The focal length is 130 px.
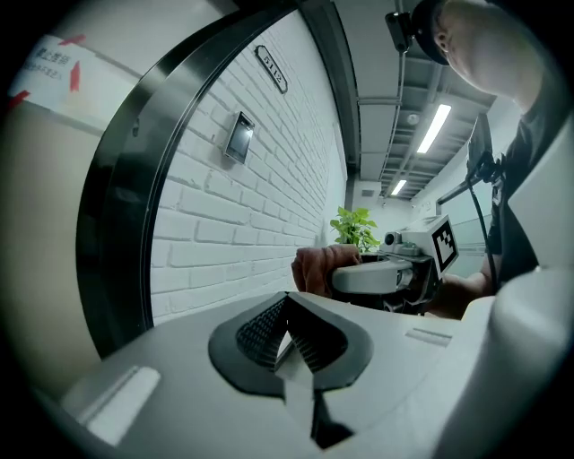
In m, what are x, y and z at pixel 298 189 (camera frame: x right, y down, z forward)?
(0.064, -0.234, 0.798)

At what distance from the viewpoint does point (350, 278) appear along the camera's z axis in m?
0.126

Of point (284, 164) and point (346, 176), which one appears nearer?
point (284, 164)

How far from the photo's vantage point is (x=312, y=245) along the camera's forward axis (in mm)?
1226

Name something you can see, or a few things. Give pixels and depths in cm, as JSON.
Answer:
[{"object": "small panel", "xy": [238, 137], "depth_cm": 33.6}]

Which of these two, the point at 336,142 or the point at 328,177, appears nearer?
the point at 328,177

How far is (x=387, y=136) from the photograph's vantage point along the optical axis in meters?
1.766

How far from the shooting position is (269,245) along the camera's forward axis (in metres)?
0.611

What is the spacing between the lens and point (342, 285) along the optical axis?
0.426 ft

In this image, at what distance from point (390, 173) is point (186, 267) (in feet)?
15.491

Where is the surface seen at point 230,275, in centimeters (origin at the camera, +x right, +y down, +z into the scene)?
(-19.1, 16.1, 42.5)

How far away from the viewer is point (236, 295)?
1.484 ft

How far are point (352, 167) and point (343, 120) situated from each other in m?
1.764

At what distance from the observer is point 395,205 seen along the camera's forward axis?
3.789 meters

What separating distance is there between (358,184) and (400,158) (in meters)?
1.360

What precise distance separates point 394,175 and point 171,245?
15.832 ft

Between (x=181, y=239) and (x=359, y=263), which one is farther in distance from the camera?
(x=181, y=239)

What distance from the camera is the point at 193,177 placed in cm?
27.5
